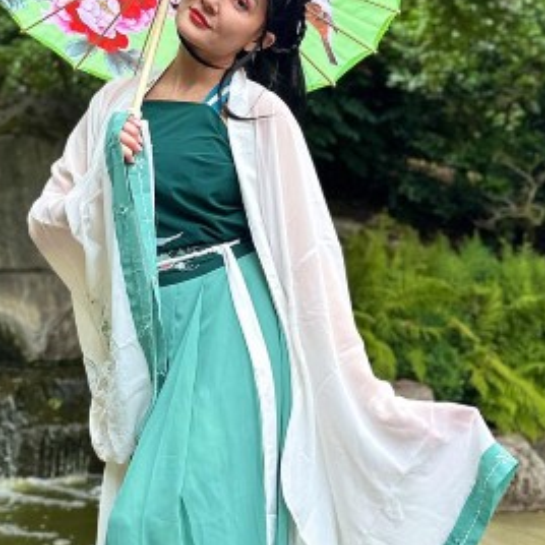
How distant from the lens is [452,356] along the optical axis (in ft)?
26.4

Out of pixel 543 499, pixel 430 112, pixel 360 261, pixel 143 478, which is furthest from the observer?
pixel 430 112

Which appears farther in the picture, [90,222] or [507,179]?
[507,179]

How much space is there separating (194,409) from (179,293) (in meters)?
0.23

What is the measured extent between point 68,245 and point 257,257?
369mm

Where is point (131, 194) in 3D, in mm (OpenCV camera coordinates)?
(-251, -138, 2225)

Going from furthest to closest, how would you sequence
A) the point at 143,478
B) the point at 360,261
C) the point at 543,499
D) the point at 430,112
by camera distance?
the point at 430,112 > the point at 360,261 > the point at 543,499 > the point at 143,478

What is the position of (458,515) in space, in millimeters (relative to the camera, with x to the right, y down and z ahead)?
(360, 470, 2402)

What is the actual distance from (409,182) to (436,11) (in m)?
1.94

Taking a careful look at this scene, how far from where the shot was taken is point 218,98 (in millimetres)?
2454

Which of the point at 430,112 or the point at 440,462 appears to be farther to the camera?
the point at 430,112

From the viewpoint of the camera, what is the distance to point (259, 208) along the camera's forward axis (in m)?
2.42

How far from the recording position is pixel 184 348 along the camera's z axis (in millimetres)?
2335

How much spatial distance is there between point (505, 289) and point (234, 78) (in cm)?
651

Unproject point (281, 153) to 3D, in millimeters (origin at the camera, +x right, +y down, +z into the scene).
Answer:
(18, -228, 2416)

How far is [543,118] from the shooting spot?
10.6m

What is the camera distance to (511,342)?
832cm

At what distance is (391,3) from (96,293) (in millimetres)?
916

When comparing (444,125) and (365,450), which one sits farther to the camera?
(444,125)

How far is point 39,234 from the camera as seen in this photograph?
8.02ft

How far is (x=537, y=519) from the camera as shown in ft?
21.9

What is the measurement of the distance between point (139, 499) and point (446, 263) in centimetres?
676

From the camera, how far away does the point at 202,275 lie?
2.40m
